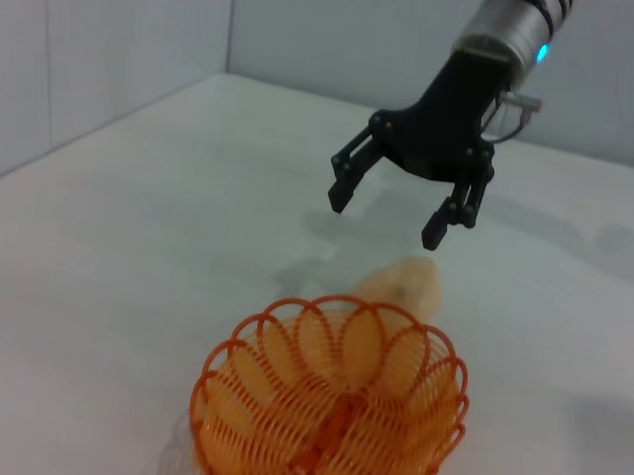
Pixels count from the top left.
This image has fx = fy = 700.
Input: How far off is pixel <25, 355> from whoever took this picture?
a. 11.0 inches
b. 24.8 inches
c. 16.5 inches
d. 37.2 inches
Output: c.
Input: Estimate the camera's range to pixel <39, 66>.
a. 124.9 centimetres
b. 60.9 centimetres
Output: b.
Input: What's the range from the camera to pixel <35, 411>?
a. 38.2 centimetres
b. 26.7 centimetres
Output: a.
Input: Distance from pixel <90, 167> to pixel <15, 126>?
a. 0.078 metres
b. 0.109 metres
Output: a.
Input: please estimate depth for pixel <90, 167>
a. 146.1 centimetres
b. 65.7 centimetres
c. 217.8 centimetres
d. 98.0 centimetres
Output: b.
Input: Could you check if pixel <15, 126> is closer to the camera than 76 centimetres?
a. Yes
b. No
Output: a.
